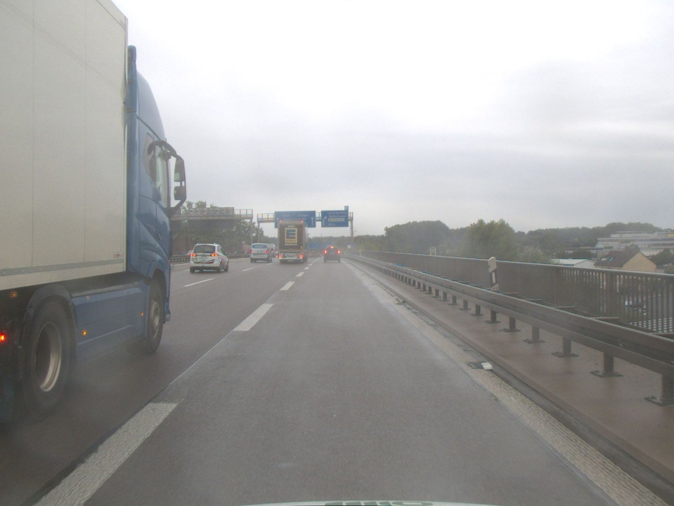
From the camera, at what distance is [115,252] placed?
7917mm

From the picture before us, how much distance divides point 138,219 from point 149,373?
187 cm

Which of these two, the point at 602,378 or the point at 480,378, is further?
the point at 480,378

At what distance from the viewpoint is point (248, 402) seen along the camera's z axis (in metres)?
6.85

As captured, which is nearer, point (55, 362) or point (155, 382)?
point (55, 362)

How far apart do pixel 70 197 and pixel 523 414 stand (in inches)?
181

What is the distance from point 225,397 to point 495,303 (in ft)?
19.4

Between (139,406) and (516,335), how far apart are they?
653 centimetres

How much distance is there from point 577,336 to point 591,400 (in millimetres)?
1400

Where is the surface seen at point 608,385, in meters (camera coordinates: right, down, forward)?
(2.81, 1.31, 7.03)

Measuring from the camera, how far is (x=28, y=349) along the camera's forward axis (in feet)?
18.2

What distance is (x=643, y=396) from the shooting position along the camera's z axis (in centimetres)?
660

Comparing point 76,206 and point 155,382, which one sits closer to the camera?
point 76,206

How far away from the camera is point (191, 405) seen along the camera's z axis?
6.70 metres

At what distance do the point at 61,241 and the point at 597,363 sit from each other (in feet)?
20.2

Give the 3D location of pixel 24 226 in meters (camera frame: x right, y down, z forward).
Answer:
(-2.44, -0.20, 5.32)

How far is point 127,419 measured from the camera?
20.5 ft

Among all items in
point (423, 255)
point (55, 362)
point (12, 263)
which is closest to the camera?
point (12, 263)

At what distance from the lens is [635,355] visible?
615cm

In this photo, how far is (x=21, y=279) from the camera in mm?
5171

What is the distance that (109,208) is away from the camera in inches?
304

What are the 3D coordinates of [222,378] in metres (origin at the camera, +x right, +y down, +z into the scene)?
(-1.37, 1.42, 8.11)

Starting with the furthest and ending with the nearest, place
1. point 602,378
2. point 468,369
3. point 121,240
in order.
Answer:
point 468,369 → point 121,240 → point 602,378
